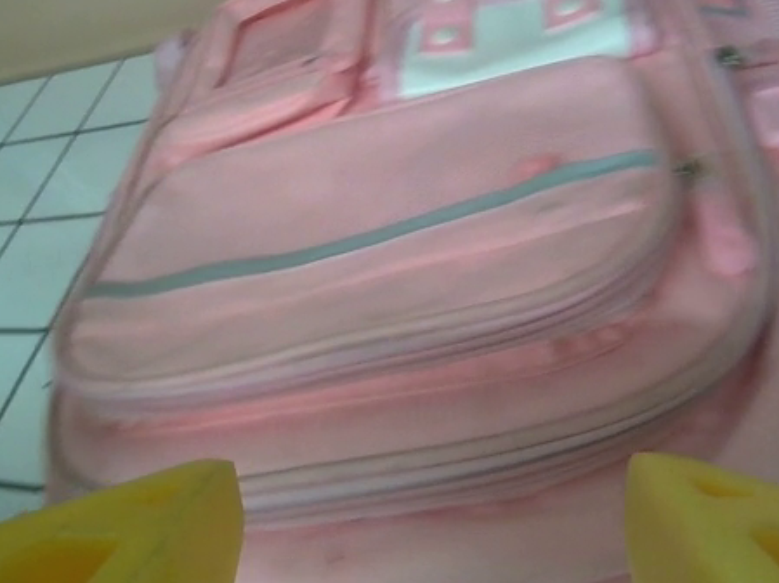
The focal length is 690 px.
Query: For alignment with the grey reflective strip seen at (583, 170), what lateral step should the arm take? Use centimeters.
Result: right by 4.9 cm
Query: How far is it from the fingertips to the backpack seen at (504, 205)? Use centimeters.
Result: 13.3 cm
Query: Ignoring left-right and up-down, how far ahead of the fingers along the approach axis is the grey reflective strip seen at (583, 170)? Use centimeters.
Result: 13.1 cm
